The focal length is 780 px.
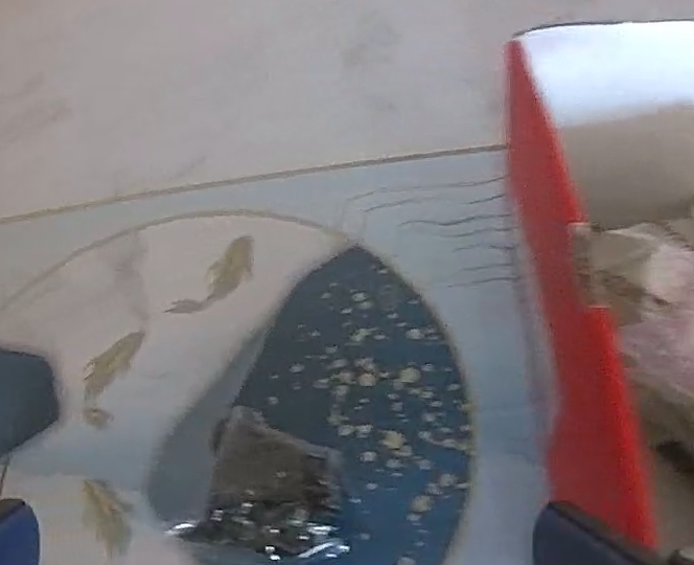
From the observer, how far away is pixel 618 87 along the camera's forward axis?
0.274m

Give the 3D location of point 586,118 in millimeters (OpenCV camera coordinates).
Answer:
(92, -63, 285)

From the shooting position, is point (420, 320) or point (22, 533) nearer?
point (22, 533)

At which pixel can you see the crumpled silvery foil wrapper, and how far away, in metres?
(271, 487), 0.257 metres

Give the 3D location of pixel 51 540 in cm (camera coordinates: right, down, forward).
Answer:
(-11.5, 10.1, 27.9)

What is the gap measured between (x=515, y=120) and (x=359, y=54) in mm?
194

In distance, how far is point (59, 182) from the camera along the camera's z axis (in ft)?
1.351

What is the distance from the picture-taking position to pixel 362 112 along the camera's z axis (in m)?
0.411

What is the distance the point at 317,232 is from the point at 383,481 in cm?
12.8

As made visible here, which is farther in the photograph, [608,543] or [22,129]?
[22,129]

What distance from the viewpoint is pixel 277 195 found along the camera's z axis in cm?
37.9

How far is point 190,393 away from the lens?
0.314 metres

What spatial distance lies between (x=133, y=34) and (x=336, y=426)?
13.08 inches

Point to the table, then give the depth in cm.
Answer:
(203, 31), 48.3 cm

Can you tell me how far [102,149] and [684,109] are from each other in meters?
0.305

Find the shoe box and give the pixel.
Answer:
[584,345]

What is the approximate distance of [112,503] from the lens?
0.286 metres

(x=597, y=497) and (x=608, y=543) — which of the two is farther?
(x=597, y=497)

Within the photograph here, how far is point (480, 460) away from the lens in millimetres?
280

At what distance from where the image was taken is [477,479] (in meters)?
0.275
